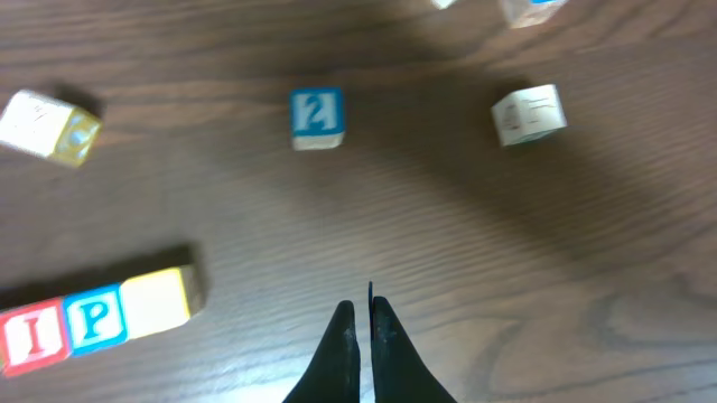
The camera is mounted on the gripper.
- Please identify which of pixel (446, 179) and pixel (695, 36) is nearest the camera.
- pixel (446, 179)
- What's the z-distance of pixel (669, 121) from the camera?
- 28.3 cm
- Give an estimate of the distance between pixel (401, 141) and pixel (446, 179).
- 4.1 cm
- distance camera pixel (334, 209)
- 24.3 cm
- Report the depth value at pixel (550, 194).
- 26.3 cm
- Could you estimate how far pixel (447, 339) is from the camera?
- 24.0 cm
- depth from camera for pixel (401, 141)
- 25.4 cm
